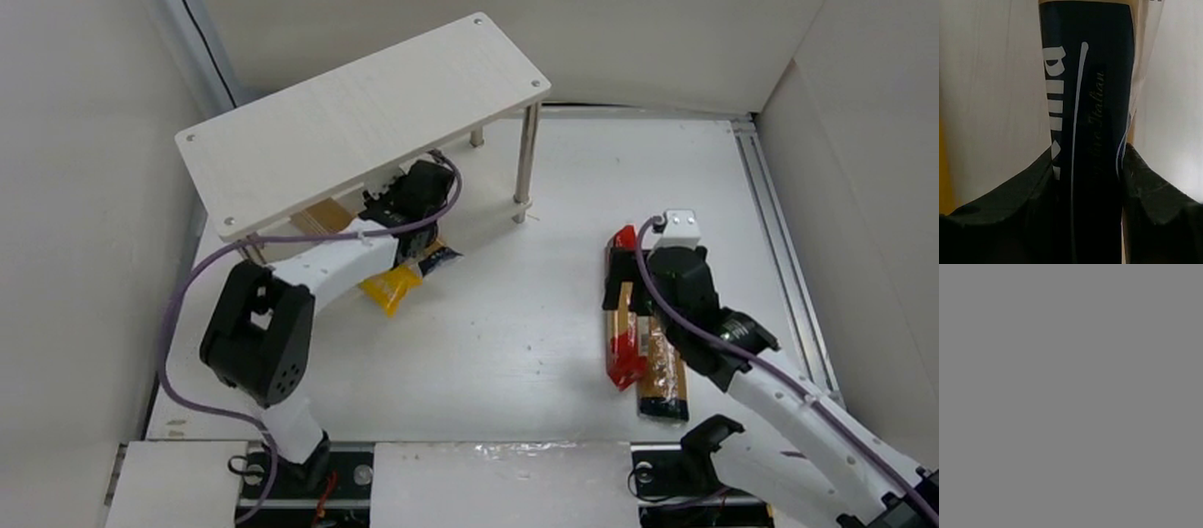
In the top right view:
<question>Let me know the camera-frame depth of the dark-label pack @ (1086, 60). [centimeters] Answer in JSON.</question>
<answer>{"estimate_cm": 9.5}</answer>
